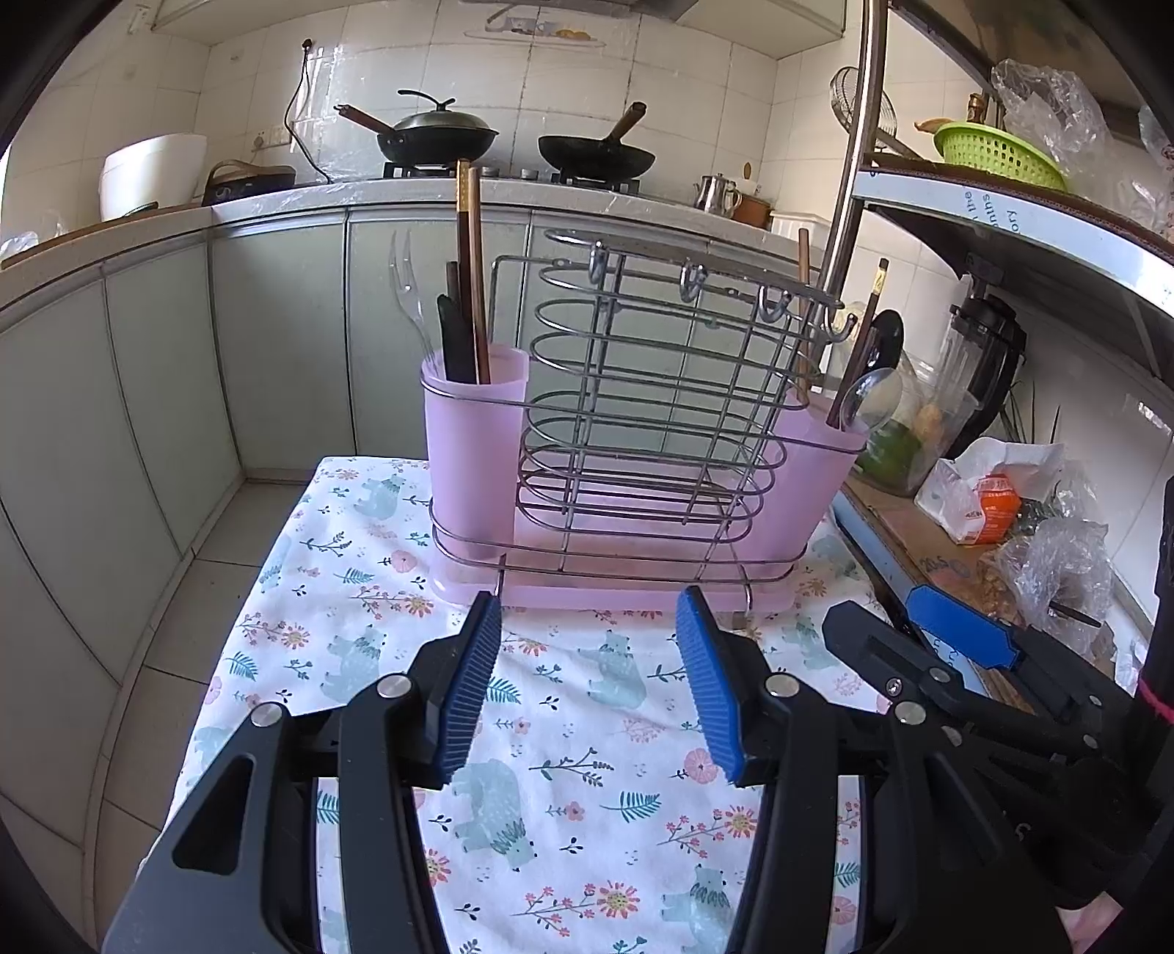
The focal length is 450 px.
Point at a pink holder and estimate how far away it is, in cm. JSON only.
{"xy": [475, 439], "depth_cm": 23.3}
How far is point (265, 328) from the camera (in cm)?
81.3
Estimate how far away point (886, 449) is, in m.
0.471
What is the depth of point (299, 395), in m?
0.931
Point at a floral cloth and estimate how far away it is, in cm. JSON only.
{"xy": [588, 826], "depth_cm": 18.7}
